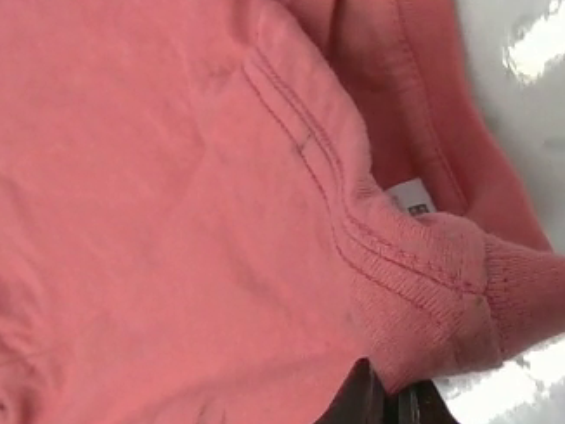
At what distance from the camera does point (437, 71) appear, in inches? Approximately 8.0 in.
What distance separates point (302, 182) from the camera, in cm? I'd say 21.5 cm.
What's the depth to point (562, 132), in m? Depth: 0.188 m.
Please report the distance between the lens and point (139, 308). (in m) Close to 0.284 m.
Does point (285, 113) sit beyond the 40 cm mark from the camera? No.
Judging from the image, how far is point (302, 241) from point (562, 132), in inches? Just about 3.4 in.
